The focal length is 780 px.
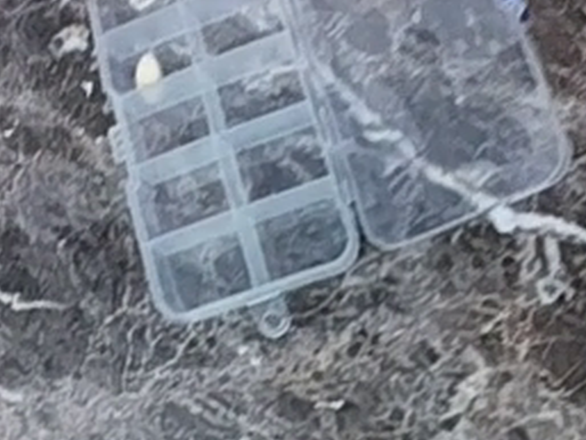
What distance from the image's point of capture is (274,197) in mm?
249

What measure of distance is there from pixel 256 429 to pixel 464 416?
0.065m

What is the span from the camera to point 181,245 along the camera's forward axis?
252mm

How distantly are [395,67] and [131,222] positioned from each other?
0.101 meters

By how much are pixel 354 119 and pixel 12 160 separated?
0.126 metres

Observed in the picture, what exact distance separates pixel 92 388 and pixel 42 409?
0.070 ft

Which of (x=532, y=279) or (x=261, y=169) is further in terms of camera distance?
(x=261, y=169)

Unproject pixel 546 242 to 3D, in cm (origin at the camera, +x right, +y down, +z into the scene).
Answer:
(7.7, 0.6, 23.0)

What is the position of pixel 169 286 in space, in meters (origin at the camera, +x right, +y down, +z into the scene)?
(-0.040, 0.021, 0.249)

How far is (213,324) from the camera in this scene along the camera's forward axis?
248mm

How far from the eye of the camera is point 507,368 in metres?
0.225

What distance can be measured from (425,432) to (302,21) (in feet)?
0.461

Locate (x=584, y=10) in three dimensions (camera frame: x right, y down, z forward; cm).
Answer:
(9.4, -7.2, 24.2)

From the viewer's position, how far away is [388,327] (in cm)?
23.5

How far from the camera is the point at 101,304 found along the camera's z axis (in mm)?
258

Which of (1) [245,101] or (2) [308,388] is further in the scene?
(1) [245,101]

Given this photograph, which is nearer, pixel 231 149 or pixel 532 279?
pixel 532 279

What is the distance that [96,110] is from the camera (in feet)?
0.897

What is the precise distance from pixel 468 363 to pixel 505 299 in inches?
0.88

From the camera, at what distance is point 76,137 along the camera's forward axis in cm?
27.3

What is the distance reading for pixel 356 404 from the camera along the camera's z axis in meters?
0.233
